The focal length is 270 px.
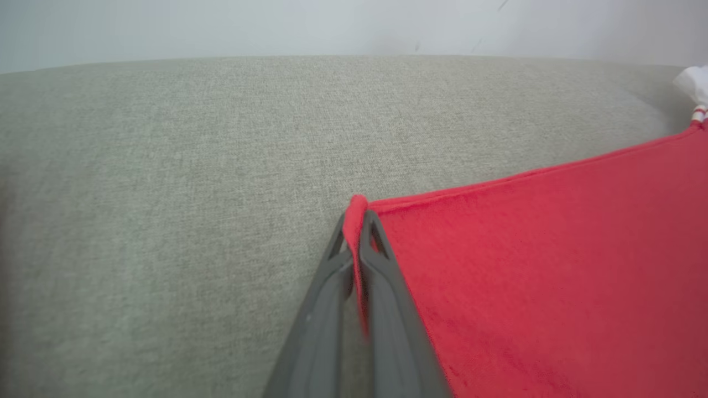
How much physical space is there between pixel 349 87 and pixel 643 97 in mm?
256

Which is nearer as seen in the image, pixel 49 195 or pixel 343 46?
pixel 49 195

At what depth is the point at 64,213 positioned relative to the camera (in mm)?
104

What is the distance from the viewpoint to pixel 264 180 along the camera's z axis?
12.0 cm

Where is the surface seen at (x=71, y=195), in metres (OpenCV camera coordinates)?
(-0.119, 0.002, 0.109)

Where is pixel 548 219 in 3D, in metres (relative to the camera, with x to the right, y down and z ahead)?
(0.089, 0.013, 0.119)

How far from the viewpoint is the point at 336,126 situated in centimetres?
14.6

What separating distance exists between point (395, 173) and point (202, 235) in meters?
0.086

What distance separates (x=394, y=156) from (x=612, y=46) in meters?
0.638

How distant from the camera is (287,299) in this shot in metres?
0.092

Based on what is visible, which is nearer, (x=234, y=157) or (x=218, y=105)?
(x=234, y=157)

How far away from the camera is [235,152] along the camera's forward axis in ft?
0.424

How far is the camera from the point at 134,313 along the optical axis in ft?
0.280

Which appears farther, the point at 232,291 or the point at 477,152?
the point at 477,152

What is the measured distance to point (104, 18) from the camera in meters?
0.278

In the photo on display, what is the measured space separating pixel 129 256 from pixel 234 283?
4.1 centimetres

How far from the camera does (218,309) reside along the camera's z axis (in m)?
0.088
